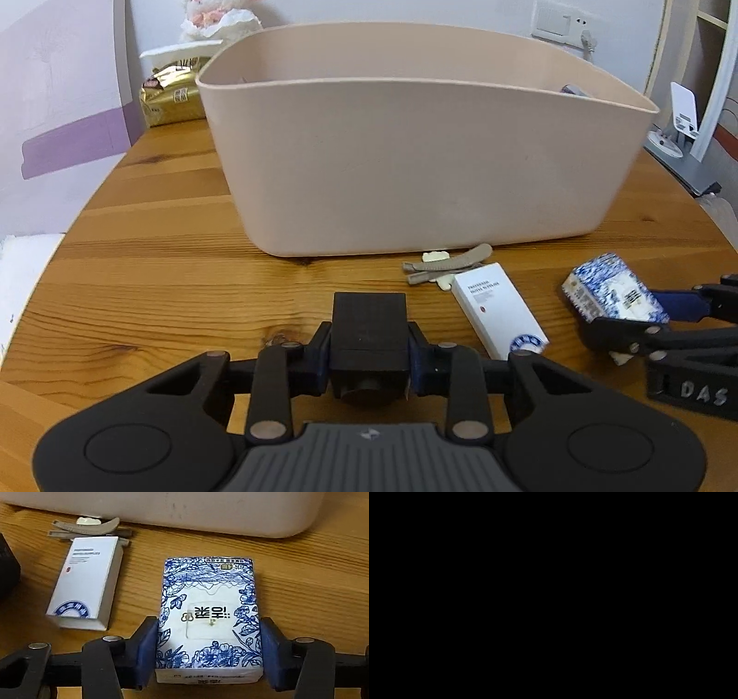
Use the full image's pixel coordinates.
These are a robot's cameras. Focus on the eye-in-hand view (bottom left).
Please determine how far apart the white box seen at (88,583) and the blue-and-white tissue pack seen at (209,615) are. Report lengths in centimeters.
~8.2 centimeters
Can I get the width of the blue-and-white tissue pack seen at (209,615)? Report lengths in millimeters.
~41 millimeters
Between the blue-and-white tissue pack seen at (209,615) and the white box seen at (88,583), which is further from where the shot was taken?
the white box
